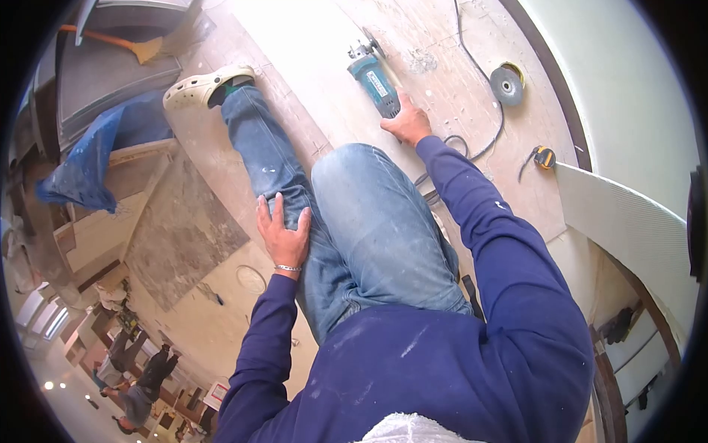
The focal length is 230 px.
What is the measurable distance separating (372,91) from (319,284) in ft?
1.373

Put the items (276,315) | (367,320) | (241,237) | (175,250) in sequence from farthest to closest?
(175,250) → (241,237) → (276,315) → (367,320)

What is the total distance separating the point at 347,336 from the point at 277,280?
192mm

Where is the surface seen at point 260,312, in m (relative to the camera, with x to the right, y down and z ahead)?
(-0.174, 0.168, 0.379)

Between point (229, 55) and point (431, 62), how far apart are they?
589mm

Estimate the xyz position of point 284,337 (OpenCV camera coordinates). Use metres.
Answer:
(-0.125, 0.207, 0.363)

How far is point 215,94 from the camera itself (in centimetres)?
47.0

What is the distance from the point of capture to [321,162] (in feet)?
1.123

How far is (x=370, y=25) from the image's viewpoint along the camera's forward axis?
1.403 feet

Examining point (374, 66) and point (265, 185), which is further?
point (265, 185)

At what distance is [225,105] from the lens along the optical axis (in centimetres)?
45.8

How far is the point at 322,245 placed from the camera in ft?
1.490

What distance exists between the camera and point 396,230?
12.48 inches

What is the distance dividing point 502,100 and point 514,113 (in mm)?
64

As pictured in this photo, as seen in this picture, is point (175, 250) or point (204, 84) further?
point (175, 250)

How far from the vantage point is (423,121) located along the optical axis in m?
0.435

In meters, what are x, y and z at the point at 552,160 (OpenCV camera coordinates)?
(0.552, -0.172, 0.447)

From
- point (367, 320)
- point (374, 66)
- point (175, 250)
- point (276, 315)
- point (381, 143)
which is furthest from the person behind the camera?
point (175, 250)

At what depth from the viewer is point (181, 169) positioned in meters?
0.703

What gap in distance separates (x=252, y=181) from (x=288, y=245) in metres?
0.201

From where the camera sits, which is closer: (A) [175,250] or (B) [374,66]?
(B) [374,66]

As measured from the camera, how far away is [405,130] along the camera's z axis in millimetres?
434

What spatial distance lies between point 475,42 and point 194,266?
1437 mm
